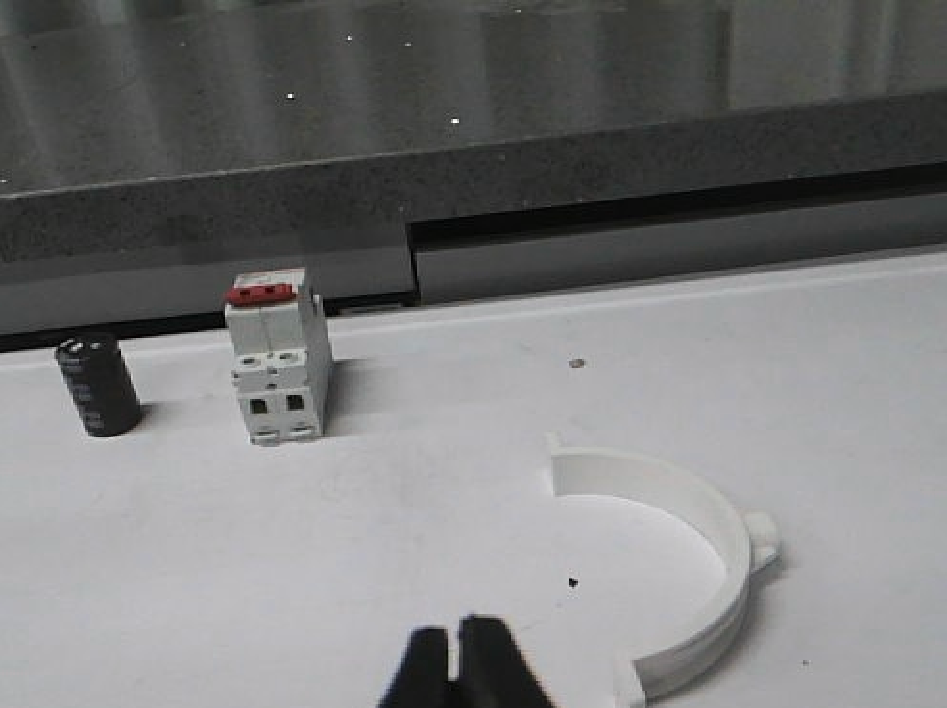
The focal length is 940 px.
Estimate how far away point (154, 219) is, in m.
0.525
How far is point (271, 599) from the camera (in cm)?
37.0
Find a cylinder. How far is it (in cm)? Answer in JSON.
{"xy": [89, 359], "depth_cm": 46.2}
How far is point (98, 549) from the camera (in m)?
0.410
